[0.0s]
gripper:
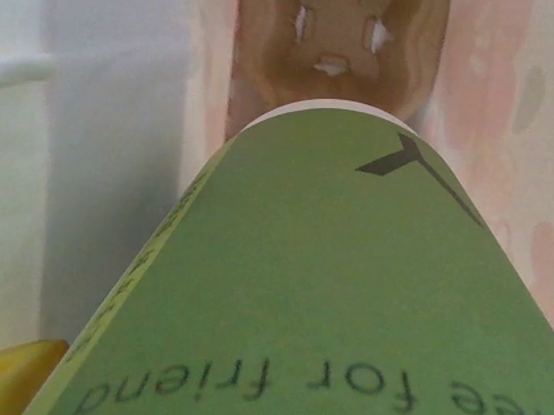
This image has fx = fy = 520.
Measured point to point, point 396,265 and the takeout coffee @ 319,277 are 9 mm apart.
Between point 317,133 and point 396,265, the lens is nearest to point 396,265.
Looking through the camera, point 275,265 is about 62 mm away.
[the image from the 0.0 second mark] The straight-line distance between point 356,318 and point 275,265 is 13 mm.
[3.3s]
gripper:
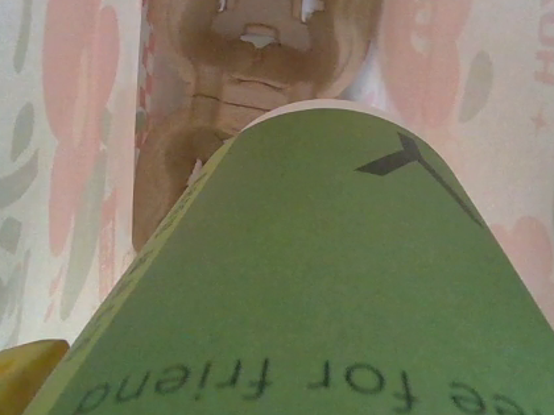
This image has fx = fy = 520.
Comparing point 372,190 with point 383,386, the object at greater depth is point 372,190.
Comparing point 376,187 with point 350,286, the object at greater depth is point 376,187.
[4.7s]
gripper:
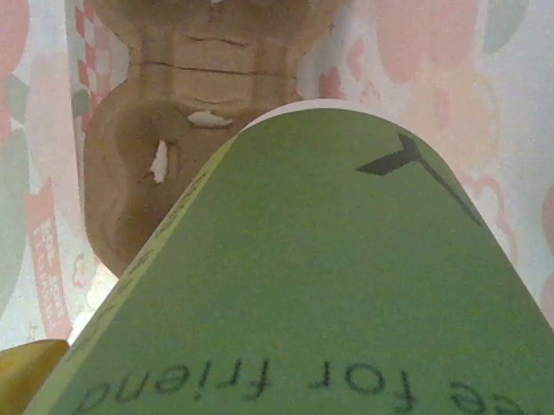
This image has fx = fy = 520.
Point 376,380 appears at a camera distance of 51 mm.
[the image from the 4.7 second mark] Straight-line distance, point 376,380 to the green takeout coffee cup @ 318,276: 16 mm.
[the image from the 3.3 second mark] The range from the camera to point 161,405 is 49 mm.
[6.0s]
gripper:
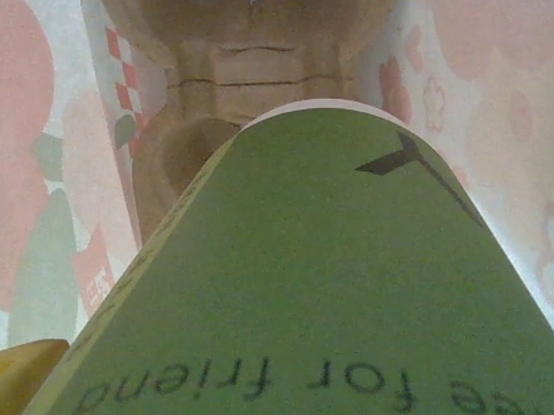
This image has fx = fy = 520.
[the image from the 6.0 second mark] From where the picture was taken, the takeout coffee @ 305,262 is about 64 mm away.
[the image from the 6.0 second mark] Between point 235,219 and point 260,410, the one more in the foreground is point 260,410.
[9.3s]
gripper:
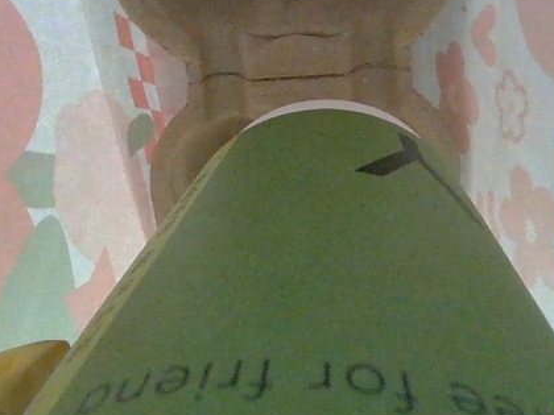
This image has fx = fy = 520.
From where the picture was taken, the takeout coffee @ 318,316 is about 58 mm away.
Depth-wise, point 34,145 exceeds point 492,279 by 149 mm.
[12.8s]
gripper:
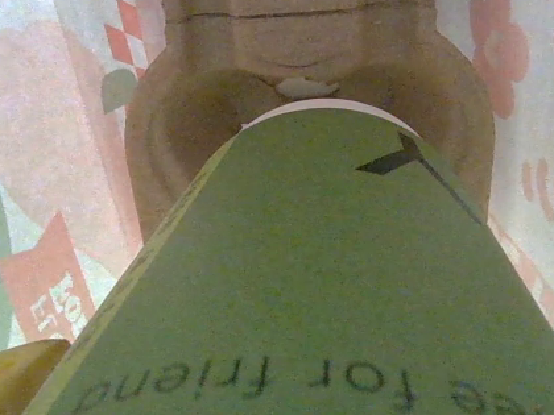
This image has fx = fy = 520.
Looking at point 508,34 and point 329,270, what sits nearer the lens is point 329,270.
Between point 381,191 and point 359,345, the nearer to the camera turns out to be point 359,345.
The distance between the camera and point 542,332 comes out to 65 mm.
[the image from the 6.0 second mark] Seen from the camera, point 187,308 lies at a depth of 60 mm.
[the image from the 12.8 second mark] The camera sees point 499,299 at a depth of 64 mm.
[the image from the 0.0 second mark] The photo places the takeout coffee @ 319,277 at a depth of 58 mm.
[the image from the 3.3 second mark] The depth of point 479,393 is 49 mm.
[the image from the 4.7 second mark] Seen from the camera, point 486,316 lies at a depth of 62 mm.
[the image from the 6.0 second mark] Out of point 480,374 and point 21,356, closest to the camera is point 480,374.
